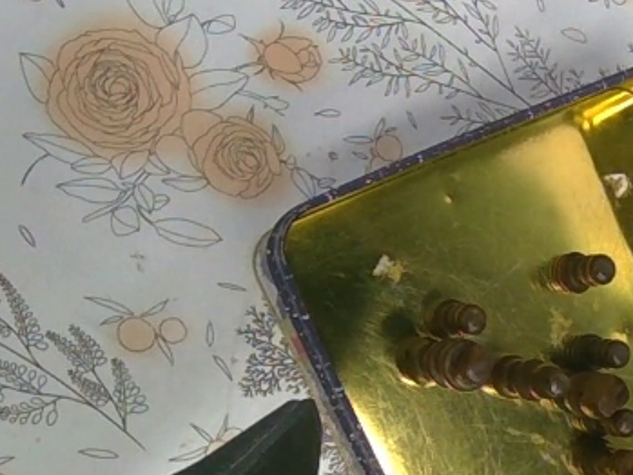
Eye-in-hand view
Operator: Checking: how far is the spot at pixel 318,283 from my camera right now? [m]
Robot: 0.272 meters.
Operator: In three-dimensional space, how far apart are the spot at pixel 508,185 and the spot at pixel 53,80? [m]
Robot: 0.153 meters.
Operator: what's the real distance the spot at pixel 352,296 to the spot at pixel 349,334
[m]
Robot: 0.013 meters.
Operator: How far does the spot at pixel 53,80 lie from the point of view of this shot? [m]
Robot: 0.269 meters.
